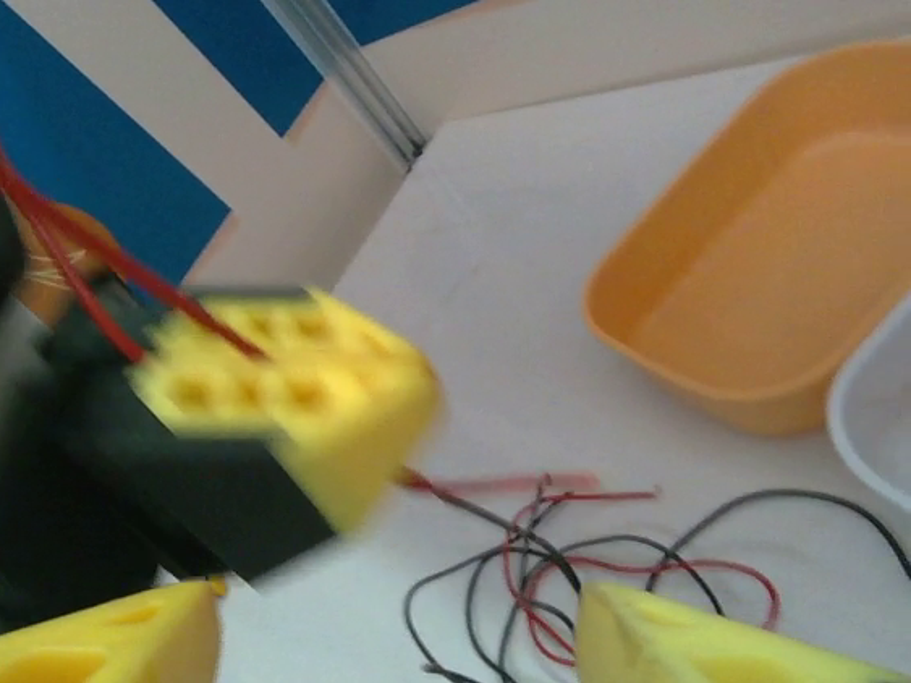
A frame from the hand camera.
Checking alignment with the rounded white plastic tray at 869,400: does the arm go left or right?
right
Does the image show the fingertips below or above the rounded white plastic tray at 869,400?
below
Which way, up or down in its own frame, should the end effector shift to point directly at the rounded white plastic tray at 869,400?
down
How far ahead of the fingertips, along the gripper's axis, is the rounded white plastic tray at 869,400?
199 millimetres
